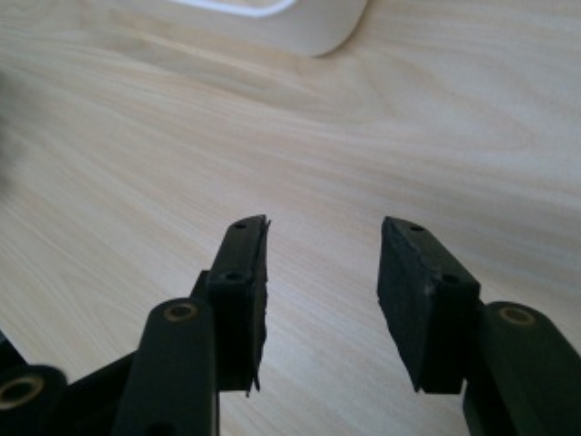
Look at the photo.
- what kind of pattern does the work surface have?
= Light wood grain
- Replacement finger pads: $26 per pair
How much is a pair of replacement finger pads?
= $26 per pair
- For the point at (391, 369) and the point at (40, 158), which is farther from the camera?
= point at (40, 158)
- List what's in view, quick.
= A black two-finger gripper, a light wood-grain surface and part of a whitish object with a rounded corner.
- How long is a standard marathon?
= A standard marathon is 42.195 km, or about 26.2 miles.
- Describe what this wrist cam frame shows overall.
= Two black gripper fingers reach in from the bottom of the frame, held open with nothing between them. Below is a pale surface with a wood-like grain, and the rounded corner of a whitish object shows at the top edge.
